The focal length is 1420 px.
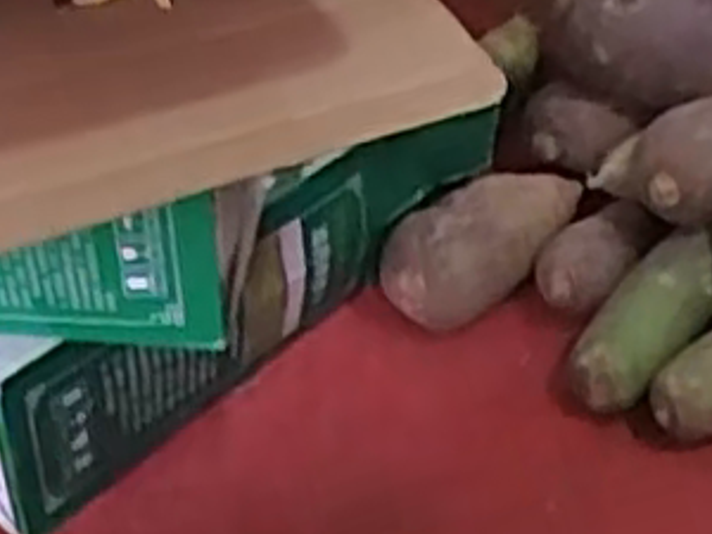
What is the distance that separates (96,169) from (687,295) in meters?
0.406

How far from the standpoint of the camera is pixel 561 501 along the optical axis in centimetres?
79.2

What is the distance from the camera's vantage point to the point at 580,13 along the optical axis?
923mm

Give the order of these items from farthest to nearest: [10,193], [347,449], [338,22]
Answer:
[347,449]
[338,22]
[10,193]

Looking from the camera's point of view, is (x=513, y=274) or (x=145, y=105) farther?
(x=513, y=274)

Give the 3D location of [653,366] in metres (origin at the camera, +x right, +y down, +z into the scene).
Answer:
(0.174, 0.058, 0.818)

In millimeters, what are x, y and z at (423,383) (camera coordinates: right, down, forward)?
(41, 71, 867)

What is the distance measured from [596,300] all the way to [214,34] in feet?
1.109

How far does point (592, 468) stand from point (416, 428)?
0.106 meters

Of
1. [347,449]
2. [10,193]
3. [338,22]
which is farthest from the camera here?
[347,449]

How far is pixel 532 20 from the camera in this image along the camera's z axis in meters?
1.115

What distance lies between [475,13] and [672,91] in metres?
0.195

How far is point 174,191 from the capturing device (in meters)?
0.574

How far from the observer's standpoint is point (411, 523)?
0.790 m

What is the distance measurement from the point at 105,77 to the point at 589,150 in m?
0.432

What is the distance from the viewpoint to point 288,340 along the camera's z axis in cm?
88.9

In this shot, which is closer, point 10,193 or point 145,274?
point 10,193

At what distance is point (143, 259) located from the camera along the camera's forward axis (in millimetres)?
669

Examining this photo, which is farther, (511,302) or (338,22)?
(511,302)

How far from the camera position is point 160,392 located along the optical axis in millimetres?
783

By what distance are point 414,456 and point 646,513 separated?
0.137 meters

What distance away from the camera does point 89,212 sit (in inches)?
22.14

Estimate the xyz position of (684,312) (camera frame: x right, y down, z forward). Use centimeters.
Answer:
(19.5, 2.7, 83.2)
